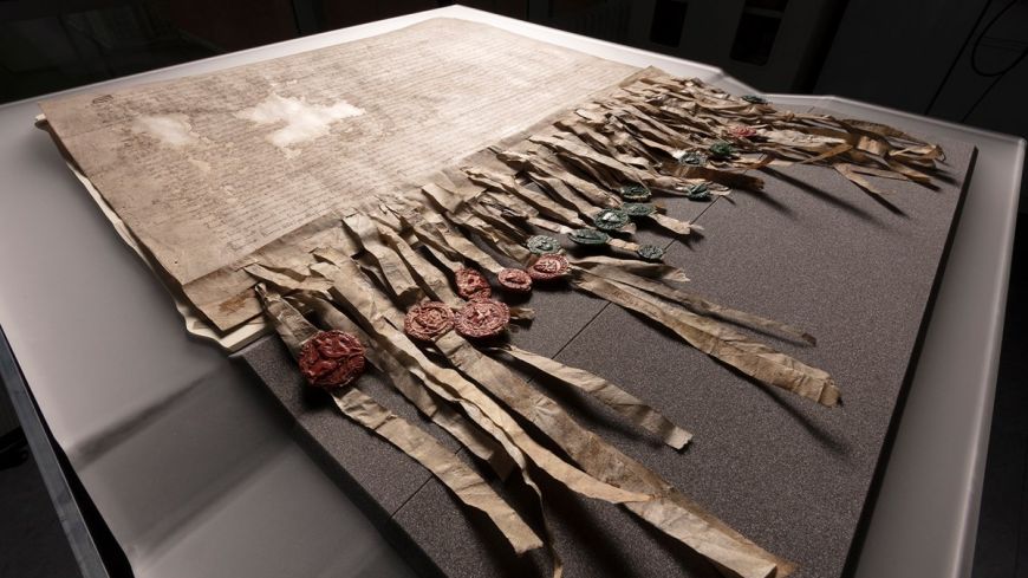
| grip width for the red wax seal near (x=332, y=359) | 3.9 cm |
